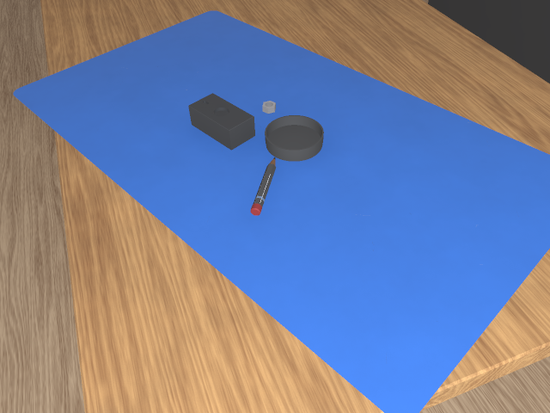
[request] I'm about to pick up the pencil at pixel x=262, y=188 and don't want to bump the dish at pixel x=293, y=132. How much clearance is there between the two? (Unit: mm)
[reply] Approximately 5 mm.
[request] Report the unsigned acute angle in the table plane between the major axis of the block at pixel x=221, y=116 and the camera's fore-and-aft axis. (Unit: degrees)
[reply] Approximately 44 deg.
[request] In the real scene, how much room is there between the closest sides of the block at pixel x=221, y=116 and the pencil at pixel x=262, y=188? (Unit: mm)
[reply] Approximately 52 mm.
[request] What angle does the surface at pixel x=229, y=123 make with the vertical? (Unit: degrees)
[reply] Approximately 89 deg.
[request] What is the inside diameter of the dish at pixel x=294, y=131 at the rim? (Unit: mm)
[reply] Approximately 66 mm.
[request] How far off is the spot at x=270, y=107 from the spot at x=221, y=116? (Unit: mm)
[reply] Approximately 73 mm.
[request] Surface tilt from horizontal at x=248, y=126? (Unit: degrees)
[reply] Approximately 90 deg.
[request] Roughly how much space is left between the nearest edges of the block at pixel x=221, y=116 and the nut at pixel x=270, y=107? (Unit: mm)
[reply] Approximately 43 mm.
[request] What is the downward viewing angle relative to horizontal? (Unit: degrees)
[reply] Approximately 45 deg.
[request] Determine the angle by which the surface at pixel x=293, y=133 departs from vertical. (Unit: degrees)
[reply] Approximately 90 deg.
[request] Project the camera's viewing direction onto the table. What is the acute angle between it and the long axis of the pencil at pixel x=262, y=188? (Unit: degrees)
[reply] Approximately 14 deg.
